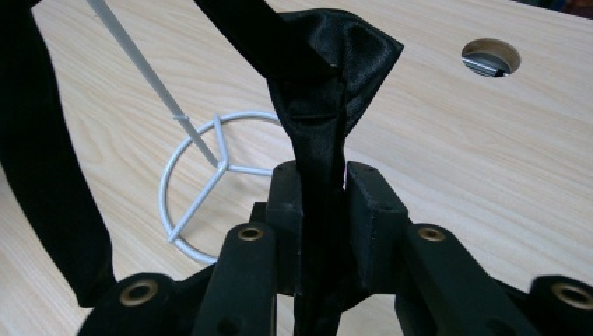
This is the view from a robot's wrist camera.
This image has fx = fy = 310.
**Guess how far the surface at (483, 72) is from the lens.**
Its depth is about 27.8 centimetres.

**Check whether the distance from the camera to the satin strap @ (329, 77) exceeds 21 centimetres. True or false?**
false

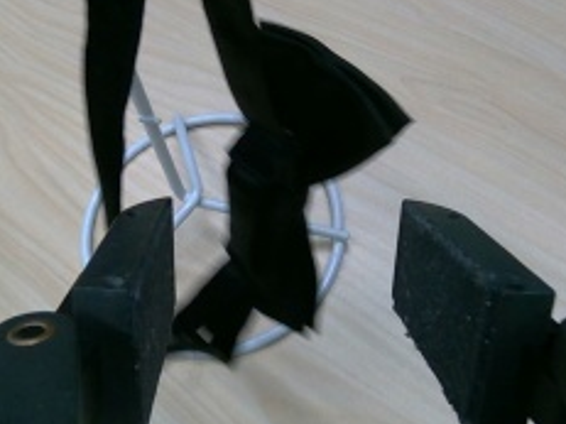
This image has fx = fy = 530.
**Guess how far the surface at (356, 214) is from the lens.**
Its depth is about 27.7 centimetres.

**Check whether the distance from the camera to the surface at (420, 307) exceeds 20 centimetres. True or false?**
false

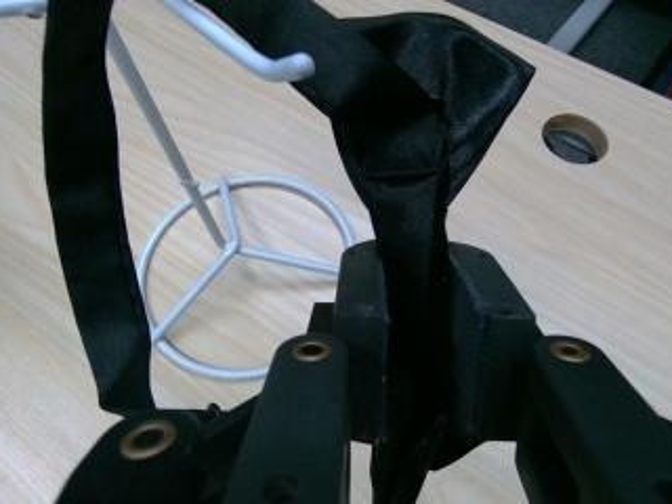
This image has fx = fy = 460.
**Guess how far the strap @ (416, 190) is from the lens.**
Its depth is about 8.7 centimetres.

**Check whether the distance from the camera to the surface at (614, 324) exceeds 65 centimetres. True or false?**
false

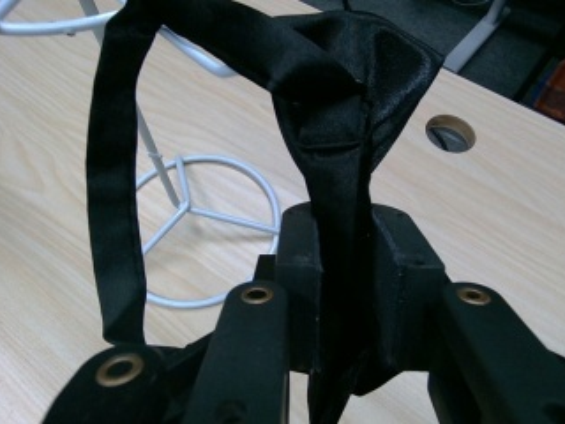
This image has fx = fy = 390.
**Guess how far the strap @ (336, 106) is from the lens.**
Its depth is about 8.7 centimetres.

**Check whether the distance from the camera to the surface at (364, 257) exceeds 5 centimetres. True or false?**
true

